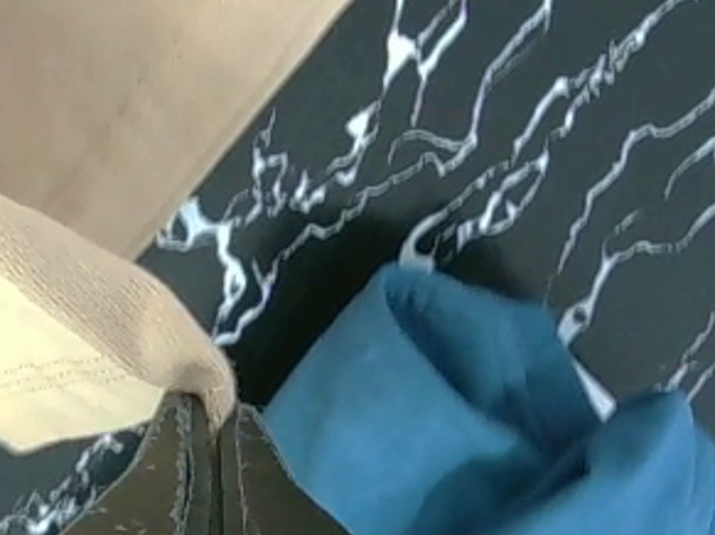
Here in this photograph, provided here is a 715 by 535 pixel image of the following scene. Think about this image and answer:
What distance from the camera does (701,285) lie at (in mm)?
334

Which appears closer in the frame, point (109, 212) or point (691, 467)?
point (109, 212)

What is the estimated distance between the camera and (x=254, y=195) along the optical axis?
0.803 feet

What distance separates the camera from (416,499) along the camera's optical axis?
0.835 feet

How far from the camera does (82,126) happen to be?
215 mm

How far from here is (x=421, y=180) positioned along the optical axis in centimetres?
26.5

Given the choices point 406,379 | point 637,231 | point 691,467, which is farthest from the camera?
point 637,231

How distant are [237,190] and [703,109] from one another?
0.472 feet

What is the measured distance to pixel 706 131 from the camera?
0.302 metres

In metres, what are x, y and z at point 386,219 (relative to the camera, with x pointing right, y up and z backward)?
(0.007, 0.013, -0.266)

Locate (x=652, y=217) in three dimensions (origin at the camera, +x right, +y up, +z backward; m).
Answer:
(0.089, 0.015, -0.309)

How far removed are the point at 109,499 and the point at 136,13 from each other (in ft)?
0.453

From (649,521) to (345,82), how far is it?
13.5 cm

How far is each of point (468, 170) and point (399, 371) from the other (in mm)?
66

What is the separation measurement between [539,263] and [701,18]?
0.080 meters

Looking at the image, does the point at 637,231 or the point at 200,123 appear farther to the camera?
the point at 637,231

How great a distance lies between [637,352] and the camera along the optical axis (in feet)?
1.102

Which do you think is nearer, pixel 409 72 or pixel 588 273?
pixel 409 72

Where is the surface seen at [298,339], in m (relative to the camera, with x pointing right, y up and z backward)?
(-0.017, -0.021, -0.273)

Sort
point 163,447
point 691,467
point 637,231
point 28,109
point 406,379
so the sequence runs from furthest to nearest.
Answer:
point 637,231 → point 691,467 → point 406,379 → point 28,109 → point 163,447

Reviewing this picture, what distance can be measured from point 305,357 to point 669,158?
12.8cm

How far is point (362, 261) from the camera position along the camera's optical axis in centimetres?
27.0

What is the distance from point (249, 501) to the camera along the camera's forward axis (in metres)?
0.099
